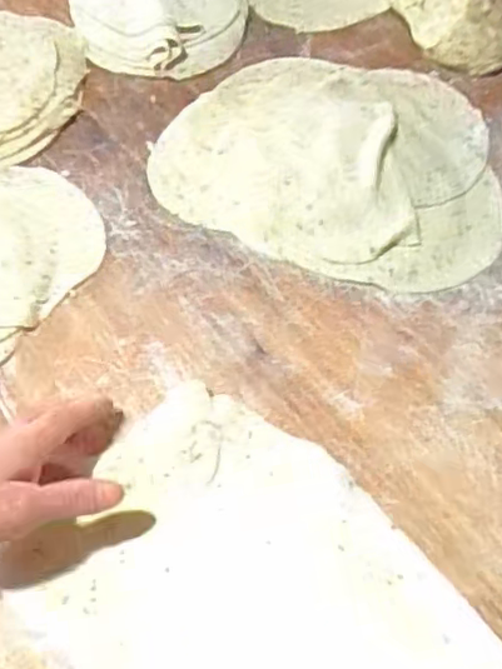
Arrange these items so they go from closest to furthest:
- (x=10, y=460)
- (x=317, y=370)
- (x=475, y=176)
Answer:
(x=10, y=460)
(x=317, y=370)
(x=475, y=176)

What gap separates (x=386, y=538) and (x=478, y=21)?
0.439 metres

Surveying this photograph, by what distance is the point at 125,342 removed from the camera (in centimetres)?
51.7

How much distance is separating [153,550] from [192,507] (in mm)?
35

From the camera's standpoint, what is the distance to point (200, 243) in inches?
22.16

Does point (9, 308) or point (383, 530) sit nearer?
point (383, 530)

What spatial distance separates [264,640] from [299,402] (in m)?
0.152

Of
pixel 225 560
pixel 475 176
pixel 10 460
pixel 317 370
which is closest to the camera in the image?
pixel 10 460

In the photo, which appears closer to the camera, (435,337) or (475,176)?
(435,337)

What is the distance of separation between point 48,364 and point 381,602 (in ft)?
0.857

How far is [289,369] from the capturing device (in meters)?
0.511

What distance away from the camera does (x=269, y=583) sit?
430 mm

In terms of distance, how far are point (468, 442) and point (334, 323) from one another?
11.8cm

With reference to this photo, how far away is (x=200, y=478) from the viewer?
46.0cm

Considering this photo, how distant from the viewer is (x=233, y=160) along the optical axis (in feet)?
1.942

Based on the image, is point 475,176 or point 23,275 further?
point 475,176

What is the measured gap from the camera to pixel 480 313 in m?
0.540

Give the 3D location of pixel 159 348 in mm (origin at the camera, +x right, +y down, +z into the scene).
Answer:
(-64, 10, 516)

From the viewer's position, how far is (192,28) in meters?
0.650

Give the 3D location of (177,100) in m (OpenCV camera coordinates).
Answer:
(-0.064, -0.198, 0.640)

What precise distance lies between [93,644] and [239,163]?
36.4cm

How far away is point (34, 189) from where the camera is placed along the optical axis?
585 mm

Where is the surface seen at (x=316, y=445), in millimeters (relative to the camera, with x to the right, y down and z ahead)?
(40, 71, 477)
